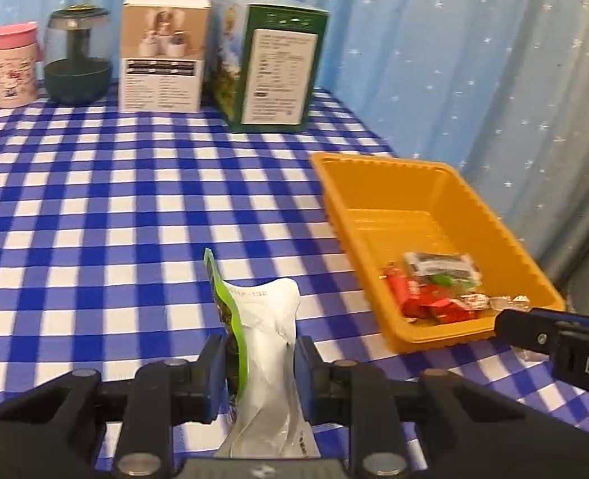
pixel column 165, row 432 camera distance ... 6.7cm
pixel column 118, row 376 camera range ... 28.6cm
pixel column 349, row 219 camera distance ... 39.9cm
